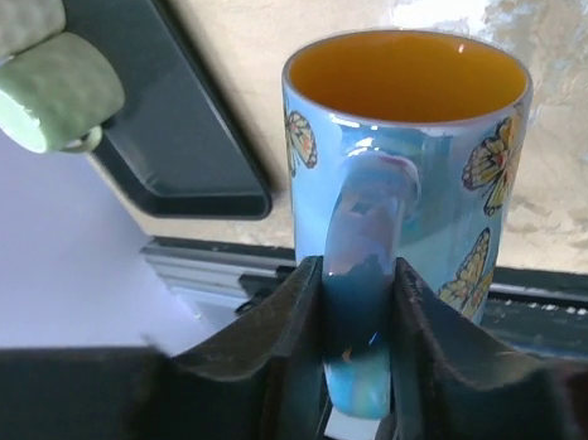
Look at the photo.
**Question:** To tow the pale green mug @ (51, 98) further from the centre of the photo, which side of it should the rope be tied to, left or right?
**Answer:** left

**Question:** Pulled directly away from the camera, would the pale green mug @ (51, 98) lead the way ahead of the blue mug @ (443, 93)?
**Answer:** yes

**Question:** Were both items moved onto the same ray from the camera without changing their distances, which would be the occluded one, the pale green mug @ (51, 98) or the blue mug @ (443, 93)?
**Answer:** the pale green mug

**Question:** Would moving the pale green mug @ (51, 98) a bit to the right, as the camera sees it, bring it sideways closer to the blue mug @ (443, 93)?
**Answer:** yes

**Question:** If I flick the blue mug @ (443, 93) sideways toward whichever left-or-right border of the image is closest, does it go left or right?
**Answer:** right

**Question:** Suppose a toy car drives from the black tray @ (173, 149) straight to the photo's right side. Does it have to cross the middle of the photo?
**Answer:** yes

